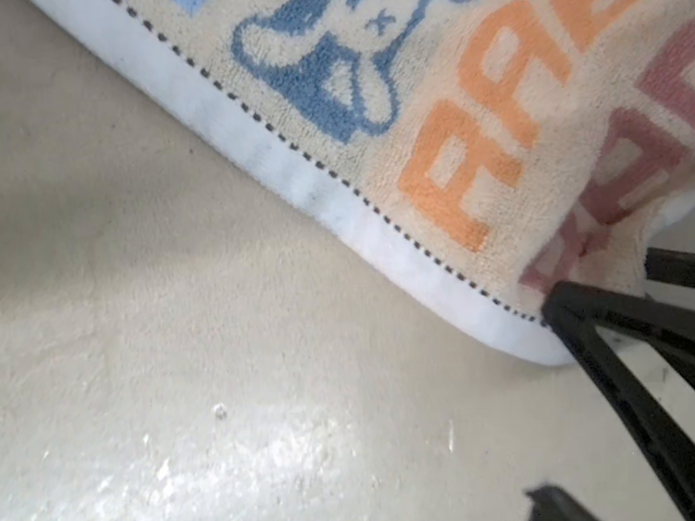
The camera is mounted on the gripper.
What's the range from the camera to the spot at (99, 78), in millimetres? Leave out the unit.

140

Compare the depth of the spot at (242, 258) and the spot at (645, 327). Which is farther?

spot at (645, 327)

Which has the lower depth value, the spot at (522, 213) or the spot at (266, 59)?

spot at (266, 59)

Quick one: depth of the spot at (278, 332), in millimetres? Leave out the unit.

177

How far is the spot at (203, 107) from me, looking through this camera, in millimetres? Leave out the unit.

156

